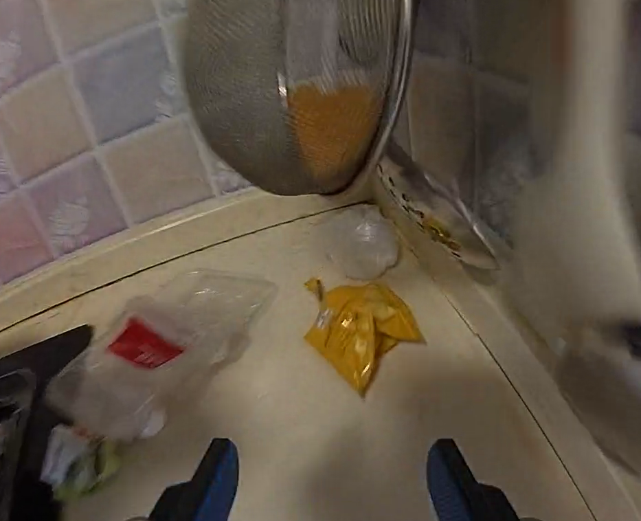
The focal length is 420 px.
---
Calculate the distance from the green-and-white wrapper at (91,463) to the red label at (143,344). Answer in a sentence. The actual distance between the green-and-white wrapper at (91,463) and the red label at (143,344) is close to 9.7 cm.
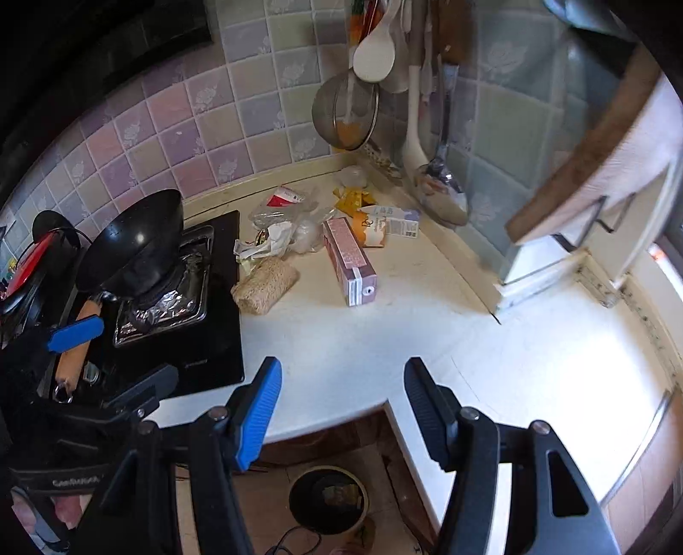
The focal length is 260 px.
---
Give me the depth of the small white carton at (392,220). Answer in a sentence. In camera coordinates, the small white carton at (392,220) has a depth of 42.0 cm.
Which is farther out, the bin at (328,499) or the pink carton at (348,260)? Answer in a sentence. Seen from the camera, of the bin at (328,499) and the pink carton at (348,260) the further one is the bin.
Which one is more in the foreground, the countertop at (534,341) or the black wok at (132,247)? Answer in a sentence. Depth-wise, of the countertop at (534,341) and the black wok at (132,247), the nearer is the countertop.
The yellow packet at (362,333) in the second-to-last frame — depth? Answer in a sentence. The yellow packet at (362,333) in the second-to-last frame lies at roughly 25.4 cm from the camera.
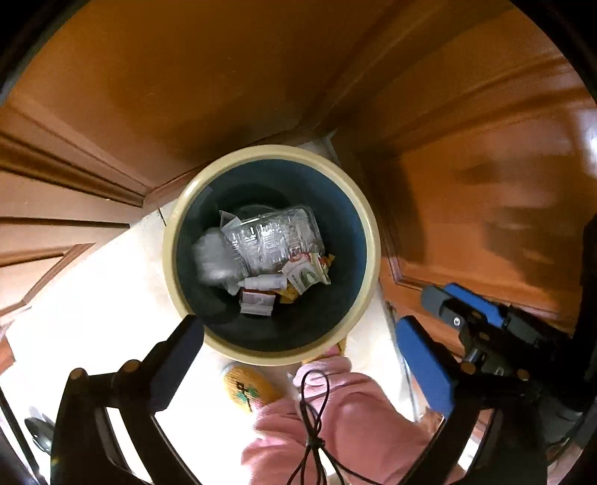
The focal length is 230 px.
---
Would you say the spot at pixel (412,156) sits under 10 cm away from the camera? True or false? False
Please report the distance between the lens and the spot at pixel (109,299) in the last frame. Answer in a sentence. The distance between the lens and the spot at pixel (109,299) in the last frame is 35.6 cm.
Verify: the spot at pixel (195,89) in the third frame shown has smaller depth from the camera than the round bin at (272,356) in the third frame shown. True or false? True
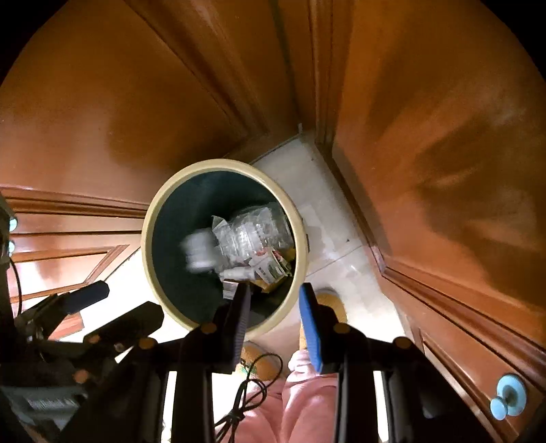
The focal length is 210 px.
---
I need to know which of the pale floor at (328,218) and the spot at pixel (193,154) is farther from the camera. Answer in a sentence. Between the spot at pixel (193,154) and the pale floor at (328,218), the one that lies farther from the camera is the pale floor at (328,218).
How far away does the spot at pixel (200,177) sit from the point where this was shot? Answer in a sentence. In camera coordinates, the spot at pixel (200,177) has a depth of 27.5 cm.
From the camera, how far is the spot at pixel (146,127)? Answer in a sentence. From the lens, the spot at pixel (146,127) is about 18.2 cm away.
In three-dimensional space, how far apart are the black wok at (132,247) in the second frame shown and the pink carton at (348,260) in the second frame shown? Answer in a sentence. Taking depth into account, the black wok at (132,247) in the second frame shown and the pink carton at (348,260) in the second frame shown are 42.3 cm apart.
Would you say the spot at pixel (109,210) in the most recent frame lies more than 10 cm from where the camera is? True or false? True
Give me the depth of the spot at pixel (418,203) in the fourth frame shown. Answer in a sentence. The estimated depth of the spot at pixel (418,203) in the fourth frame shown from the camera is 12.8 cm.
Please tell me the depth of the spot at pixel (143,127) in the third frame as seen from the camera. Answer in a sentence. The spot at pixel (143,127) in the third frame lies at roughly 12.0 cm from the camera.
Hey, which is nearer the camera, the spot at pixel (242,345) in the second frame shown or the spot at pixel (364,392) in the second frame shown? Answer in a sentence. Of the two, the spot at pixel (242,345) in the second frame shown and the spot at pixel (364,392) in the second frame shown, the one nearest the camera is the spot at pixel (364,392) in the second frame shown.
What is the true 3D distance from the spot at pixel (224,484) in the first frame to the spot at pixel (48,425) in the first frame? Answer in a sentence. In the real scene, the spot at pixel (224,484) in the first frame and the spot at pixel (48,425) in the first frame are separated by 28.2 cm, point to point.
